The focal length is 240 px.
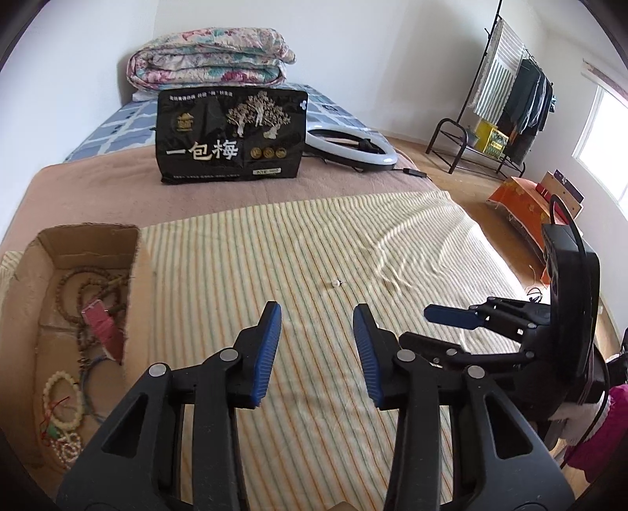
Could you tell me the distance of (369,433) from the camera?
0.16 metres

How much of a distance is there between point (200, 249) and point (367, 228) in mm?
226

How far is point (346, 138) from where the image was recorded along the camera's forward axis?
630 millimetres

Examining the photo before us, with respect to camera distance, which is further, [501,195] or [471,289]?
[501,195]

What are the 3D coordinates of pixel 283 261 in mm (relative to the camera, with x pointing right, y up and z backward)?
(-35, -16, -270)

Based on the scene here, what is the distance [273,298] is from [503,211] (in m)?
1.76

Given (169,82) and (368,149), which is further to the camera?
(169,82)

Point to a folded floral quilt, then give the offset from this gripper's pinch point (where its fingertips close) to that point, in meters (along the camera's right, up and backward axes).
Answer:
[212,59], offset (-0.427, 0.819, -0.582)

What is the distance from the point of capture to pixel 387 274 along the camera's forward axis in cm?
28.8

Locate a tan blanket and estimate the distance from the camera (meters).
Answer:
[118, 185], 0.299 meters

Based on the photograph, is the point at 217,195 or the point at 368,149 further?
the point at 368,149

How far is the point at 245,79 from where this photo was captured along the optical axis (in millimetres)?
838

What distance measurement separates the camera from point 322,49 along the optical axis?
117.1 centimetres

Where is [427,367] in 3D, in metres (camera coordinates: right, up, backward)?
(0.038, -0.041, -0.068)

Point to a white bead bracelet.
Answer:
(63, 397)

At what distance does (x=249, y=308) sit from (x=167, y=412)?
17.1cm

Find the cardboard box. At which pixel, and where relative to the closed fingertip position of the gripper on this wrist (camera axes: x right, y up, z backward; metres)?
(136, 275), offset (-0.140, 0.013, -0.020)

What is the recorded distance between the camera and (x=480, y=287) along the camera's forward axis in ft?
1.03

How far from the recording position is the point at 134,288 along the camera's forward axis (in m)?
0.15

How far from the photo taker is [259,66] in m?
0.81

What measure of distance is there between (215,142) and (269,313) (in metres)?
0.31
